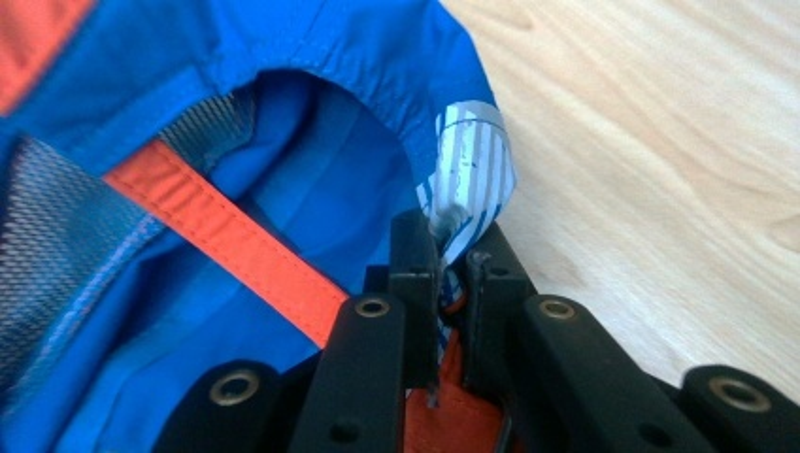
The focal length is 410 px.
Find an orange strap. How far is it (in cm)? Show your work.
Pixel: (153, 178)
Edge pixels: (215, 261), (248, 217)
Size in pixels = √((248 − 215)² + (261 − 217)²) = 55 px
Actual size ≈ 1.1 cm
Distance from the camera = focal length × actual size / size in pixels = 410 × 1.1 / 55 = 8.2 cm
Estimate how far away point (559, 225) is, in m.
0.125
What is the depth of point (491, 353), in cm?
7.8
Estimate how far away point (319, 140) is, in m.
0.110
